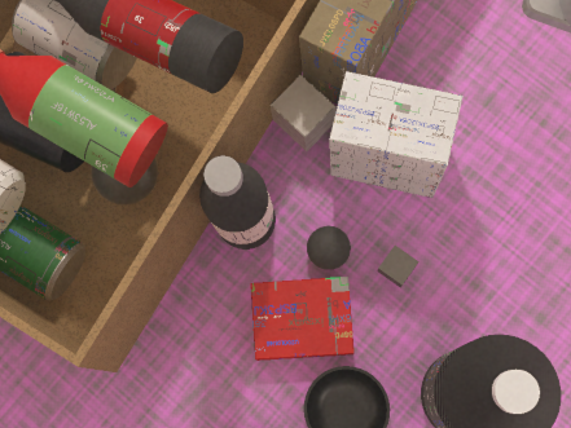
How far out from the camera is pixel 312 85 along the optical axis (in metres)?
1.091

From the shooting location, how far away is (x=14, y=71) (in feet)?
3.248

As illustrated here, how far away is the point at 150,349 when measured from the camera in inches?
44.11

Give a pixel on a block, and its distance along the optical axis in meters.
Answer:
[303,113], 1.087 meters

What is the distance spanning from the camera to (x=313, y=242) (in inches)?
43.02

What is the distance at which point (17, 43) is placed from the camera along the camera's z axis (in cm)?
113.9

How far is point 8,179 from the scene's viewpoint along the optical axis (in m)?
1.020

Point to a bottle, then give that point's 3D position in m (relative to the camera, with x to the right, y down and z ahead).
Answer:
(140, 22), at (-0.127, -0.169, 0.987)

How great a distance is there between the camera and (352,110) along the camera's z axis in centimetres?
98.9

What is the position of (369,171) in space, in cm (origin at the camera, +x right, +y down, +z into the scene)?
(7.9, -4.0, 107.7)

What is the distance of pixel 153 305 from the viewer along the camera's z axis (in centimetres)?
110.6
